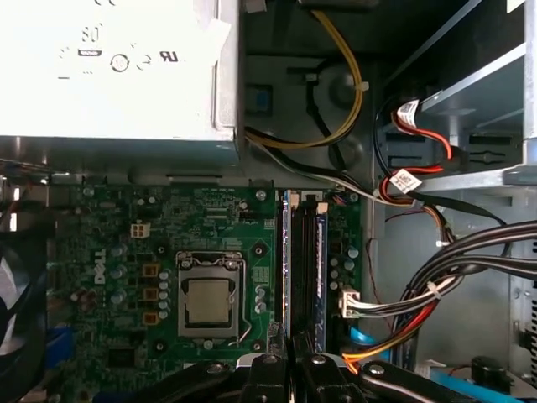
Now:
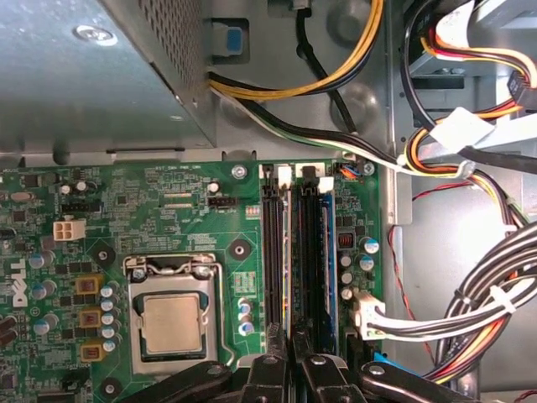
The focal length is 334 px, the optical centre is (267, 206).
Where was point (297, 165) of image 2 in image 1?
[302, 192]
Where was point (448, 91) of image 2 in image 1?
[413, 143]
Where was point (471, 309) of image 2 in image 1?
[415, 296]
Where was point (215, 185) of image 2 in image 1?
[245, 204]
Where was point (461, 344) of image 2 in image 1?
[408, 319]
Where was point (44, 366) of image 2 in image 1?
[113, 327]
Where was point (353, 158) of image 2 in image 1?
[343, 189]
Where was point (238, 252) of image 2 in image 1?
[257, 252]
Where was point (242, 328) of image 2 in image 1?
[257, 307]
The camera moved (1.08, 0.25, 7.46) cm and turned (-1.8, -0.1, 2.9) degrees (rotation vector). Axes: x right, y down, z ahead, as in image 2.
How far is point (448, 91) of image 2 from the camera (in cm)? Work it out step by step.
Same point in image 1: (413, 143)
Lens distortion: small
Corrected for the turn = (413, 143) rotated by (1.8, 0.1, -2.9) degrees = (411, 125)
Shift in x = 411 - 448 = -37 px
Pixels from centre = 411 - 267 = 144 px
Depth = (focal length * move right - pixels from centre * move ahead) / shift = (334 * 1.08 - 144 * 7.46) / (-37) = (360.72 - 1074.24) / (-37) = -713.52 / (-37) = 19.3 cm
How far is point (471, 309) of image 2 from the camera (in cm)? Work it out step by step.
Same point in image 1: (415, 296)
Lens distortion: small
Corrected for the turn = (415, 296) rotated by (1.8, 0.1, -2.9) degrees = (419, 277)
Shift in x = 419 - 471 = -52 px
Pixels from centre = 419 - 267 = 152 px
Depth = (focal length * move right - pixels from centre * move ahead) / shift = (334 * 1.08 - 152 * 7.46) / (-52) = (360.72 - 1133.92) / (-52) = -773.2 / (-52) = 14.9 cm
